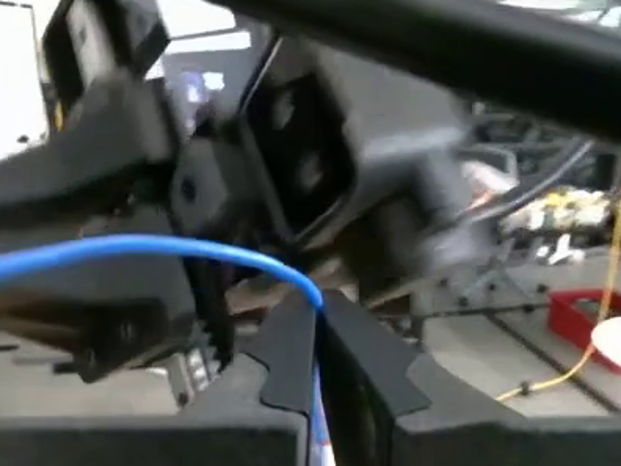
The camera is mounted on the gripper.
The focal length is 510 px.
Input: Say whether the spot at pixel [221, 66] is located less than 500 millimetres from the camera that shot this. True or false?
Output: False
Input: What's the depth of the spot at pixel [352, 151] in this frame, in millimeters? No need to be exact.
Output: 111
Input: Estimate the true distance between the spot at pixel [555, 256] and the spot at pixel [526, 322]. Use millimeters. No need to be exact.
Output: 857
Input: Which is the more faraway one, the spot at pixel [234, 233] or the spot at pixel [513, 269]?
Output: spot at pixel [513, 269]
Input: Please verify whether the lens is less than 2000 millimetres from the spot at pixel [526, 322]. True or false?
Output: False
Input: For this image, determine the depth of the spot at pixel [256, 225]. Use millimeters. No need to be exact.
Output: 139
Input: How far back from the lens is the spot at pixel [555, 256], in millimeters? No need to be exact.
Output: 3808
